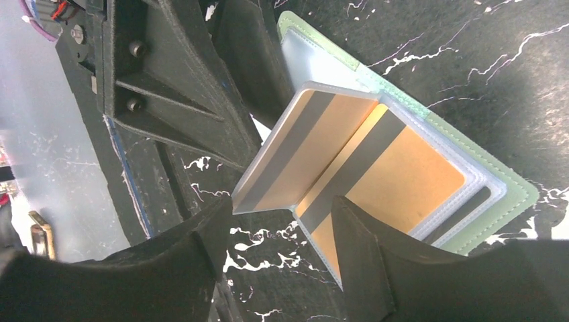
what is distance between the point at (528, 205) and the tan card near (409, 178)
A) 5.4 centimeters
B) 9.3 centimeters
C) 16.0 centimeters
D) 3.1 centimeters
A
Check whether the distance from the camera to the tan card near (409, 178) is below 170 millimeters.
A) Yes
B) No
A
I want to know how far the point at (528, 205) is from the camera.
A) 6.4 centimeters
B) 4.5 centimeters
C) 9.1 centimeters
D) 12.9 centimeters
D
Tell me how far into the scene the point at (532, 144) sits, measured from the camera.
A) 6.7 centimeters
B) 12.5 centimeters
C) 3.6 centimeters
B
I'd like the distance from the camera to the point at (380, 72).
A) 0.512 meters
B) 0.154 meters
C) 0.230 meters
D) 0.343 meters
B
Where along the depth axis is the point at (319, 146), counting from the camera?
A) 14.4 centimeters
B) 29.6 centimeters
A
